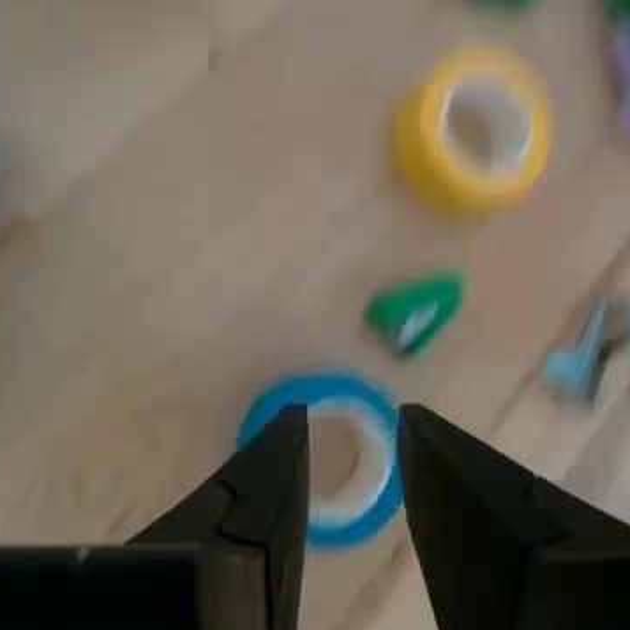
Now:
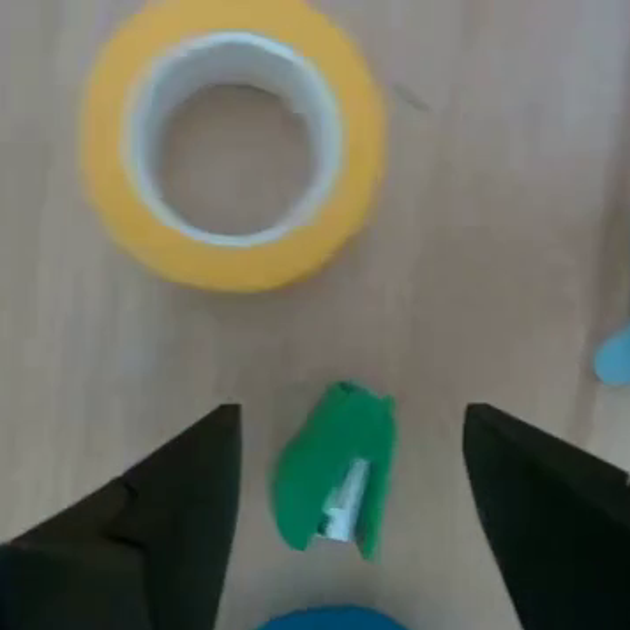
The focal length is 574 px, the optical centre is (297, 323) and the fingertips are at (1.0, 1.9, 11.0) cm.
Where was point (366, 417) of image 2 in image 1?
[452, 286]
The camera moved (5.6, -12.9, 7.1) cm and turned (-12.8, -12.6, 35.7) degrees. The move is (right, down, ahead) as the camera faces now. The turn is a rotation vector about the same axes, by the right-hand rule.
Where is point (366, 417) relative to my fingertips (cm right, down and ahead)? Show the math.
Same point in image 1: (452, 286)
Lens distortion: small
Without the rotation = (452, 286) rotated by (12.8, 12.6, -35.7) degrees = (502, 13)
Shift in y = 13 - 417 = -404 px
Pixels from centre = 13 - 323 = -310 px
Depth = (focal length · move down - pixels from centre · move ahead) / shift = (574 · (-12.9) - (-310) · 7.1) / (-404) = (-7404.6 - (-2201)) / (-404) = -5203.6 / (-404) = 12.9 cm
Right of the camera = (x - centre x) · depth / focal length = (366 - 297) · 12.9 / 574 = 1.6 cm
Down from the camera = (y - centre y) · depth / focal length = (417 - 323) · 12.9 / 574 = 2.1 cm
Offset = (right, down, depth) - fingertips = (1.6, 2.1, 12.9) - (1.0, 1.9, 11.0) = (0.6, 0.2, 1.9) cm
Would closing now pinch that exact spot? no
